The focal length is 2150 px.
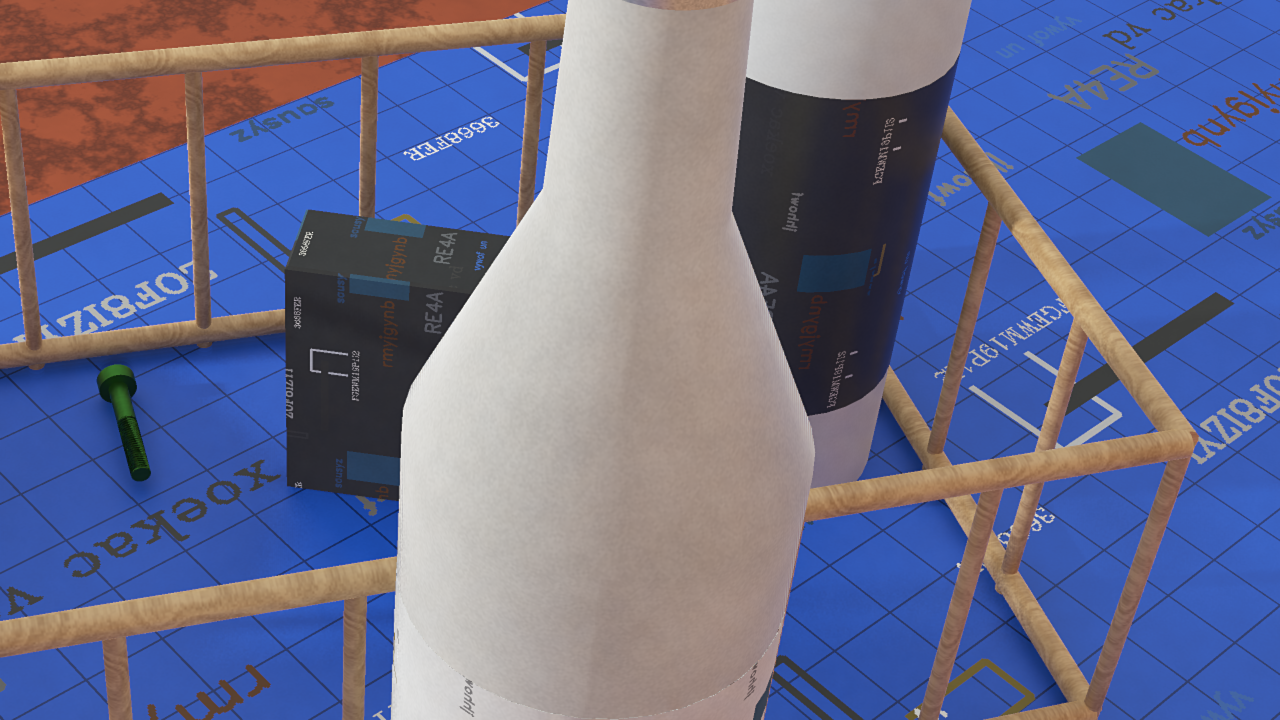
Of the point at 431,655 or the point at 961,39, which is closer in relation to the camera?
the point at 431,655

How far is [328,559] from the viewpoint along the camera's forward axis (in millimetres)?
619

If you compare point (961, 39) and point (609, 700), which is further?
point (961, 39)

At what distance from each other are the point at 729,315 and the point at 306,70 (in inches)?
84.93

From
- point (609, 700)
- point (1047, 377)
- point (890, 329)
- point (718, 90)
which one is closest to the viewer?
point (718, 90)

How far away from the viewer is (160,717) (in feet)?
1.866

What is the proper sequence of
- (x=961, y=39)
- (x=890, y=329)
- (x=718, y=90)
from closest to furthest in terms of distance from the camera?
(x=718, y=90) < (x=961, y=39) < (x=890, y=329)

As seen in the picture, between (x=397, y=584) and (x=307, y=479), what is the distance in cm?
23.2

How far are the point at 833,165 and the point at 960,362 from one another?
0.102 meters

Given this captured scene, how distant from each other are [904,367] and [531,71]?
6.32 inches

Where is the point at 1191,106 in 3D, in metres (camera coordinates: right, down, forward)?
(0.219, -0.101, 0.855)

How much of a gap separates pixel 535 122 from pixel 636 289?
32.6 centimetres

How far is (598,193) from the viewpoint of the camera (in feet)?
1.126

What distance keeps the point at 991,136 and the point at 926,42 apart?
278 millimetres

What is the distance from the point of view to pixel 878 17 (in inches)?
21.26

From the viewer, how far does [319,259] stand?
590 millimetres

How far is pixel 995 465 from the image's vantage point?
1.681 feet

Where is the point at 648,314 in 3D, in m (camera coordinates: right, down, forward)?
(0.001, -0.007, 0.352)

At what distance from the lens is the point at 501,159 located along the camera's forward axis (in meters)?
0.780

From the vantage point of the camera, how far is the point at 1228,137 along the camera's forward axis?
0.840 m

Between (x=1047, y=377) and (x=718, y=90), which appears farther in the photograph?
(x=1047, y=377)

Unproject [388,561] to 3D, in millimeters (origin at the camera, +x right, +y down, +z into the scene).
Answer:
(-55, 44, 468)

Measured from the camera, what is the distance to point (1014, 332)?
28.81 inches
